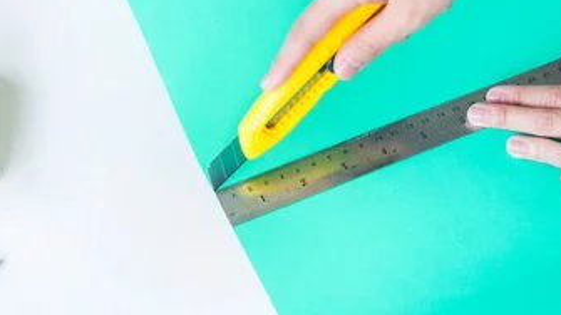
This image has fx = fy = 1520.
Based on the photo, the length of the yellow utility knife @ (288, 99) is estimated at 14 cm.
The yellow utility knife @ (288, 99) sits 85 cm from the camera.
